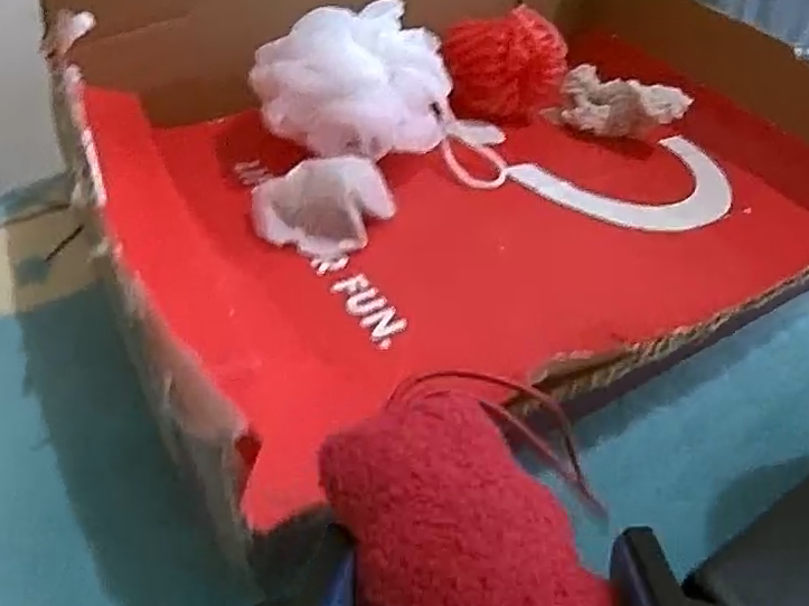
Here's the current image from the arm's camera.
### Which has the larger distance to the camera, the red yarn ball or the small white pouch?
the red yarn ball

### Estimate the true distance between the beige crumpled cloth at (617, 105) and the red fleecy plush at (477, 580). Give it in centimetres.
around 31.8 cm

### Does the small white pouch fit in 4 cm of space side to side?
nope

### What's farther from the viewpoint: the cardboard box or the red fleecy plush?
the cardboard box

